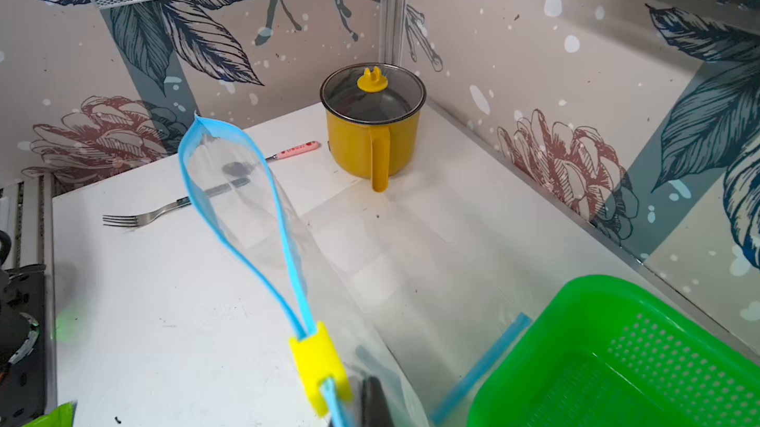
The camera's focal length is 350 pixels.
Operator: With the gripper opened to 20 cm, will the yellow pot near 371,95 fit between the fingers? Return JSON.
Robot: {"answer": true}
Operator: Measure the green basket near 619,402 to the yellow pot near 371,95, straight line. (Unit: cm) Return JSON.
Robot: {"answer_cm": 48.0}
